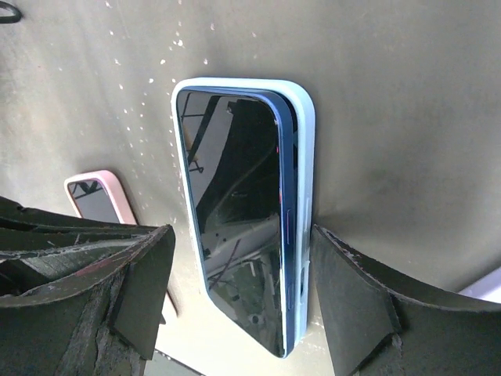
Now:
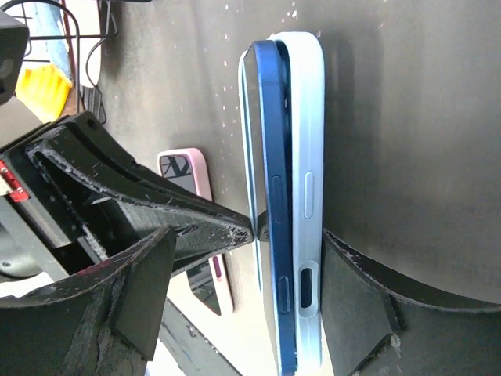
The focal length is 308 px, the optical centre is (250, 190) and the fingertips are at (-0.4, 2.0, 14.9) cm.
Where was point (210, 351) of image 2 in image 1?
[162, 359]
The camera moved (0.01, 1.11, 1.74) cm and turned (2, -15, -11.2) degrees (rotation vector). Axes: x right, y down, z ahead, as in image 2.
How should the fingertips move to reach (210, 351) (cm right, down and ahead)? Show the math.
Same point in image 1: (162, 359)
Lens distortion: small
Corrected for the turn = (162, 359) rotated by (-2, 15, 11.2) degrees = (213, 352)
Shift in x = 213 - 210 = 3 px, too small to triangulate
Depth ≈ 34.4 cm
Right of the camera = (x - centre x) × depth / focal length = (210 - 250) × 34.4 / 308 = -4.5 cm
Down from the camera = (y - centre y) × depth / focal length = (351 - 190) × 34.4 / 308 = 18.0 cm
From the fingertips = (right, down, depth) - fingertips = (-4.5, 18.0, 34.4) - (-0.4, 2.0, 14.9) = (-4.1, 16.0, 19.5) cm
Between the fingers? no
